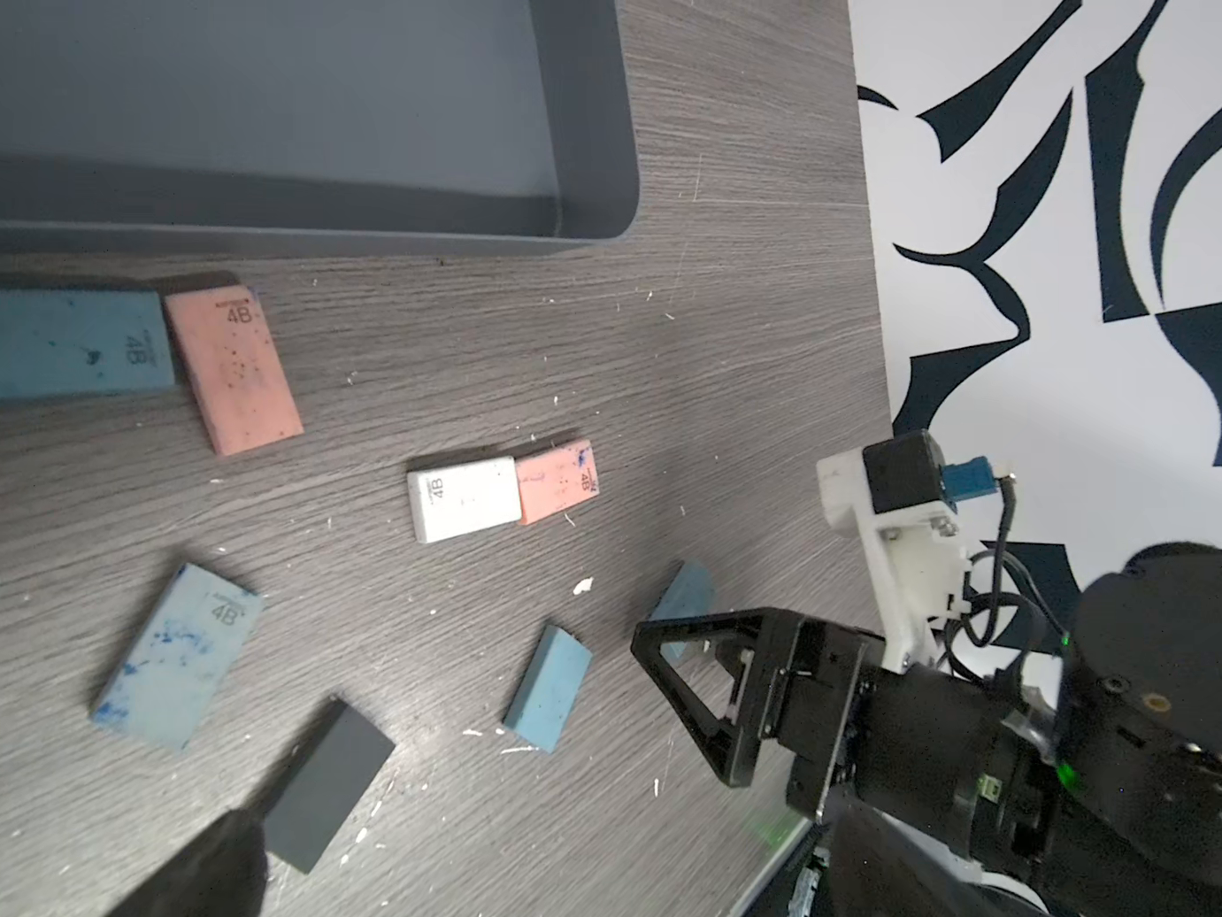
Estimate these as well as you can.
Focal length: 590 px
Do you think the dark eraser at (x=329, y=780) or the blue eraser at (x=34, y=344) is closer to the camera? Answer in a sentence. The closer one is the blue eraser.
Planning a pinch grasp on the dark eraser at (x=329, y=780): how wide is it, in millimeters? Tell me briefly. Around 24 millimeters across.
Distance of the dark eraser at (x=329, y=780) relative to the blue eraser at (x=34, y=344), in millimeters? Tell me briefly. Around 142 millimeters.
